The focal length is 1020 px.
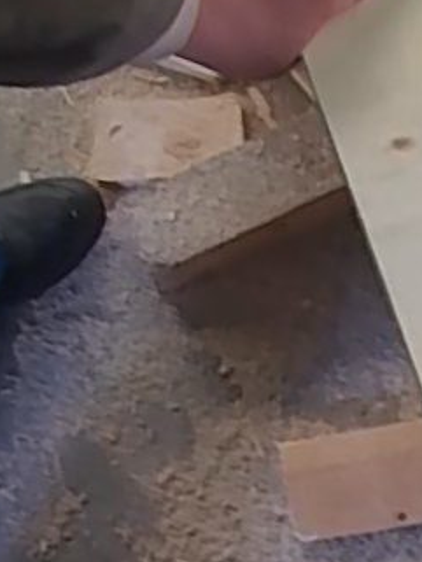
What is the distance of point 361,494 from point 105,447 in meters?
0.221

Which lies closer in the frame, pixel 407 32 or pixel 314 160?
pixel 407 32

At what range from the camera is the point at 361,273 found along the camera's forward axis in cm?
91.3

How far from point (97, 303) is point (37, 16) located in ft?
1.538

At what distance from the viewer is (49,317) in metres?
0.932

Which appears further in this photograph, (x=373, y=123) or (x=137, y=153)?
(x=137, y=153)

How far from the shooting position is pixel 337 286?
913 mm

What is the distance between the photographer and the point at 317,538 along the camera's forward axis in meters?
0.852

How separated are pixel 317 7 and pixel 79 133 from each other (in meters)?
0.454

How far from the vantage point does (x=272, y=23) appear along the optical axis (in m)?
0.579

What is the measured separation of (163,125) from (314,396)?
0.297 metres

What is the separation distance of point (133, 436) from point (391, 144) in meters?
0.417

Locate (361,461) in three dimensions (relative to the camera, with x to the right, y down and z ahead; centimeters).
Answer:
(12.7, 15.1, 86.7)

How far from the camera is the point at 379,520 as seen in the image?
0.850 meters

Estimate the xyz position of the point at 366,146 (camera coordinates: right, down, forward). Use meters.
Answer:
(0.088, -0.076, 0.575)

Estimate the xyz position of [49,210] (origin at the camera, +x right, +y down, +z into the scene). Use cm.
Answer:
(-14.4, -6.3, 91.4)

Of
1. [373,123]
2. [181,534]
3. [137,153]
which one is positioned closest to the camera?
[373,123]

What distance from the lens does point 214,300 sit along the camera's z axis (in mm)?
921

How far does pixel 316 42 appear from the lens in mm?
591

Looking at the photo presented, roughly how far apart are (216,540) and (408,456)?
175 mm

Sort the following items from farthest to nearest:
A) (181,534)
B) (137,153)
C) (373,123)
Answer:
(137,153), (181,534), (373,123)

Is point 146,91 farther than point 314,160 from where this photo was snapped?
Yes

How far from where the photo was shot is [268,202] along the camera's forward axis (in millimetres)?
869
